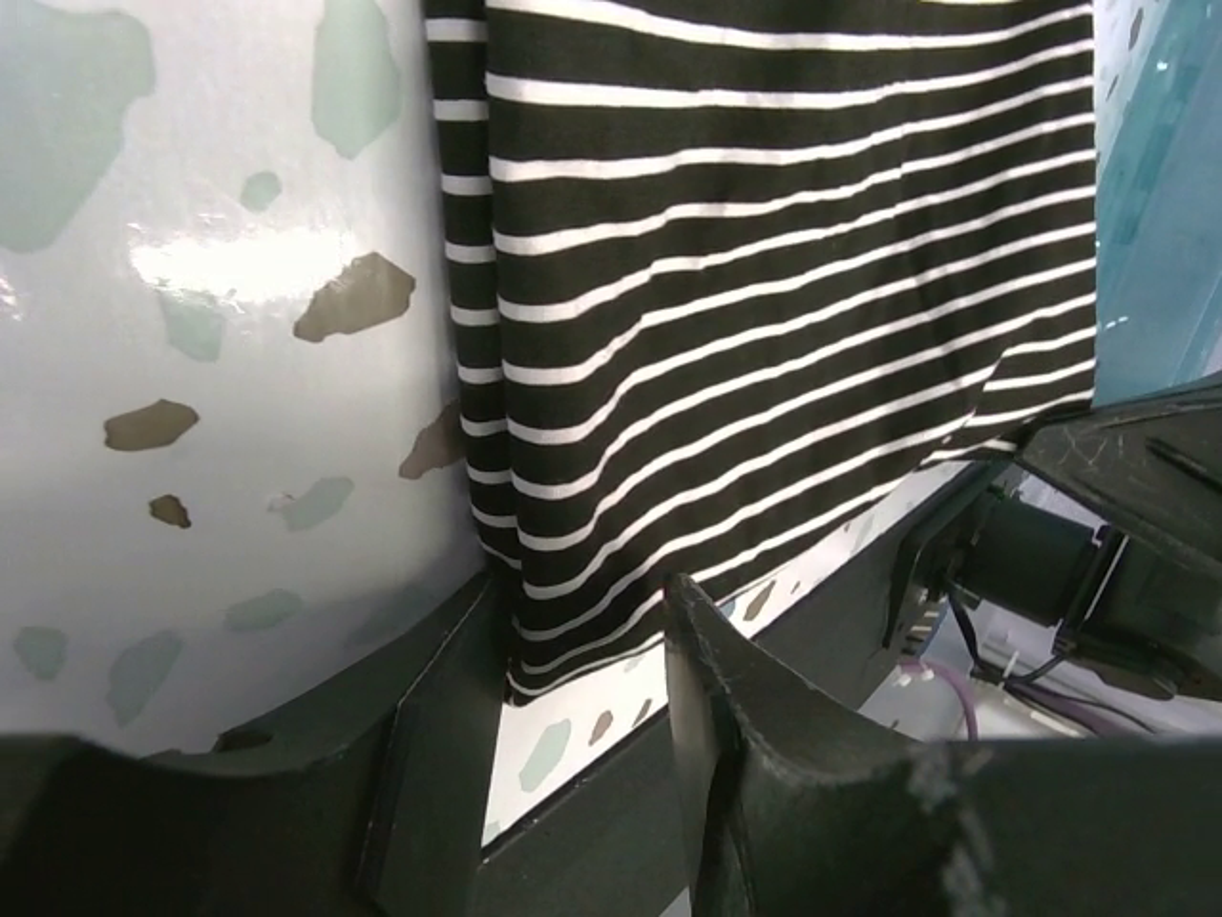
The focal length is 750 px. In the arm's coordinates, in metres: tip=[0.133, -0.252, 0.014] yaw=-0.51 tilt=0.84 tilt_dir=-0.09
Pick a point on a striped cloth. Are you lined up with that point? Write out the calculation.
Striped cloth: pixel (770, 243)
Spot straight below the gripper: (582, 587)
Error right in the image ≈ 0.060 m
Error up in the image ≈ 0.057 m
Image right, in the arm's axes = (cos(yaw), sin(yaw)) = (cos(-0.51), sin(-0.51)) = (0.873, -0.488)
Image up, in the arm's axes = (-sin(yaw), cos(yaw)) = (0.488, 0.873)
Move = error right × image right + error up × image up = 0.060 × (0.873, -0.488) + 0.057 × (0.488, 0.873) = (0.080, 0.020) m
Goal = tip + move = (0.133, -0.252) + (0.080, 0.020) = (0.213, -0.232) m
Length of the move = √(0.080² + 0.020²) = 0.082 m
Lined up (within 0.02 m)? 0.082 ≥ 0.02, so no
